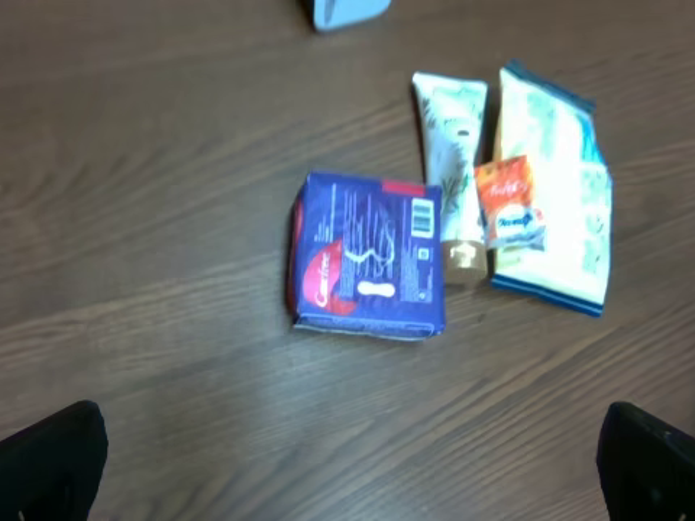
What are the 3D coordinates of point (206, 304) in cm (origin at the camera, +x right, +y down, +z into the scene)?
(-11.9, 3.7, 39.6)

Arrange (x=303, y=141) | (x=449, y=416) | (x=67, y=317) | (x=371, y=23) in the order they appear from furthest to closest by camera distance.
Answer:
(x=371, y=23) → (x=303, y=141) → (x=449, y=416) → (x=67, y=317)

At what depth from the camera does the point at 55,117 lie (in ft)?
1.342

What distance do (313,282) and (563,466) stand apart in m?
0.285

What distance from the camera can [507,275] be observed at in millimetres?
411

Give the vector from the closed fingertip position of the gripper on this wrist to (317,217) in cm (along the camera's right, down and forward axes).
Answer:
(-2.2, -6.8, 27.7)

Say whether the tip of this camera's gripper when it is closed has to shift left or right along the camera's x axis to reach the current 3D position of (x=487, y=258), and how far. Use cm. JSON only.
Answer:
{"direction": "right", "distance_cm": 13.1}

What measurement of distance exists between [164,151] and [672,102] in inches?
22.23

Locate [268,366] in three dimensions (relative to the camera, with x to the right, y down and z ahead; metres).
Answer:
(-0.066, 0.089, 0.394)

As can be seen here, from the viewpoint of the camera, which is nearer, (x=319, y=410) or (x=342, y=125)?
(x=319, y=410)

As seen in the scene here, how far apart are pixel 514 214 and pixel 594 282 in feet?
0.401

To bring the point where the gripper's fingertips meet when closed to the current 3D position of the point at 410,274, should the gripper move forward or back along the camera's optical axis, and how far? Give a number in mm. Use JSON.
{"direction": "forward", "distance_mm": 280}

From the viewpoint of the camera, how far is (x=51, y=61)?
16.54 inches

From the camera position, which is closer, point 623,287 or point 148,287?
point 148,287

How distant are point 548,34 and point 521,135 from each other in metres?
0.180

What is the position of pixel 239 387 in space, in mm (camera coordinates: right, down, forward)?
(-89, 104, 386)

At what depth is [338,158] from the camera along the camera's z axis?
450 millimetres

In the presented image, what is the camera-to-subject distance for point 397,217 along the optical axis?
0.383m

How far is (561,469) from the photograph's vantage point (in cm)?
42.1

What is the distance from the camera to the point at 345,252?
0.367 meters

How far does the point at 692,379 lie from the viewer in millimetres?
467

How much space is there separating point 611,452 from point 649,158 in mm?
542

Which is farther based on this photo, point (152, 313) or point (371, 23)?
point (371, 23)

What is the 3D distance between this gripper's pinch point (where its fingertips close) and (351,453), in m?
0.321

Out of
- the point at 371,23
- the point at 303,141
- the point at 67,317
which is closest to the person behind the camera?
the point at 67,317

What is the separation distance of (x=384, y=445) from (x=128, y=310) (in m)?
0.241

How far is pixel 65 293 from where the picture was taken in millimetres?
377
